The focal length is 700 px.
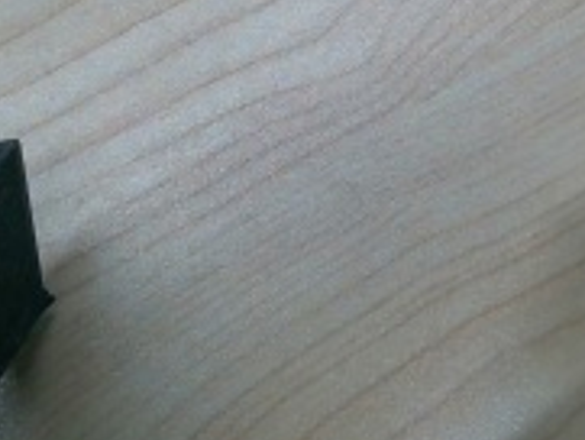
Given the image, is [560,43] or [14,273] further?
[560,43]

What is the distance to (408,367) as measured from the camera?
0.367ft

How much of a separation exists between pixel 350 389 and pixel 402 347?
0.035 feet

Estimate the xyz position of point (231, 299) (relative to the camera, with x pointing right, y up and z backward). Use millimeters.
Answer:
(-10, -13, -114)

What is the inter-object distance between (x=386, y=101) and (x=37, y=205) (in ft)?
0.207

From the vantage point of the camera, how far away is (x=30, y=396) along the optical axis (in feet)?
0.356

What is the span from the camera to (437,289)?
116 mm

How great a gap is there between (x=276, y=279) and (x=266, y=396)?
1.9cm

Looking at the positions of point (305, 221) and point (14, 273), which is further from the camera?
point (305, 221)

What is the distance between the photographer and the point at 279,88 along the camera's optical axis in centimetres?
12.6

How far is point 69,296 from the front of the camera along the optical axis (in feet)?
0.372

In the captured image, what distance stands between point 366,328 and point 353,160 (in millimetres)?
29

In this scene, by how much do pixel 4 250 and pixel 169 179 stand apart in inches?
1.62

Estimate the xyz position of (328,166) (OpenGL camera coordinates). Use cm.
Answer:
(0.6, 0.9, -12.2)

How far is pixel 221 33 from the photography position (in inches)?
5.07

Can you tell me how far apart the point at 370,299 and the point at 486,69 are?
4.9 cm

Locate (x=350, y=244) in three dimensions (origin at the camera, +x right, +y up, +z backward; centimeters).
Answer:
(1.0, -0.4, -11.7)

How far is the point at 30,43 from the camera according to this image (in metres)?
0.125

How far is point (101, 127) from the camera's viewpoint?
0.122m

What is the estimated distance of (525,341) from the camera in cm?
11.4

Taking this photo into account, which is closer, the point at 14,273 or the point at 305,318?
the point at 14,273
